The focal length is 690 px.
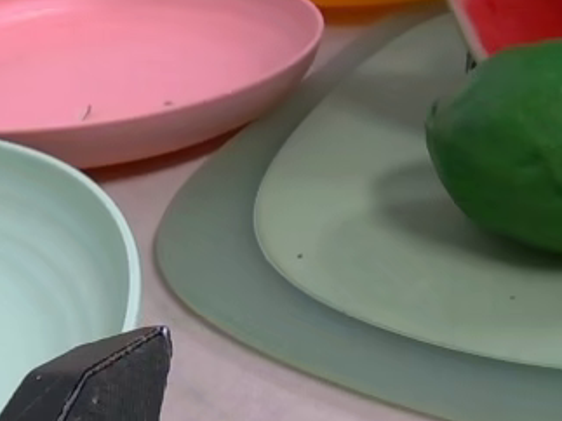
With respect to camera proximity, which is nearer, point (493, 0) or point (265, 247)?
point (265, 247)

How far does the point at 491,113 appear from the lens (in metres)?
0.162

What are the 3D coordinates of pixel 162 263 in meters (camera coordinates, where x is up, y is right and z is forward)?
(-0.015, -0.032, 0.190)

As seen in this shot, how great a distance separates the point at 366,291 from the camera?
6.70 inches

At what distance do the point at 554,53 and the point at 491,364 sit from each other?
0.248 feet

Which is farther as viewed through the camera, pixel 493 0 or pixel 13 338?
pixel 493 0

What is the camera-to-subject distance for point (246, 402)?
146 millimetres

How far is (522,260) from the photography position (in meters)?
0.174

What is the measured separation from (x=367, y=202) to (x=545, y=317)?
68 millimetres

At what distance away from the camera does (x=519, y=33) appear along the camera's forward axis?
0.716ft

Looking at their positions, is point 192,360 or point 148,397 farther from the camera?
point 192,360

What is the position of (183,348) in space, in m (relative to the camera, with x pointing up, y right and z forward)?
(-0.033, -0.023, 0.162)

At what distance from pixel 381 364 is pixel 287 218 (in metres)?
0.063

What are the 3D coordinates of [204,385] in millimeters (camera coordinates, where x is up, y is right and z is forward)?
(-39, -17, 152)

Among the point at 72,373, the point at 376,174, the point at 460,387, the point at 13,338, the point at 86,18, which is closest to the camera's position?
the point at 72,373

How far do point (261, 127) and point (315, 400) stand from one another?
13.1cm

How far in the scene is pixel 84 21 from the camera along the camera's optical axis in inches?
14.31

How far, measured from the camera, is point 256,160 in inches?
9.16

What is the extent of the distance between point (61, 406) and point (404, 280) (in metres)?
0.115

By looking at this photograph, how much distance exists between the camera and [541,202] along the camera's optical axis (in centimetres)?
15.7

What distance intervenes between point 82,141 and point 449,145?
0.116 metres

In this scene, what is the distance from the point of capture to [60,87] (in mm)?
298

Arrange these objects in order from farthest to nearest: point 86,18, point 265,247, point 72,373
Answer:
1. point 86,18
2. point 265,247
3. point 72,373
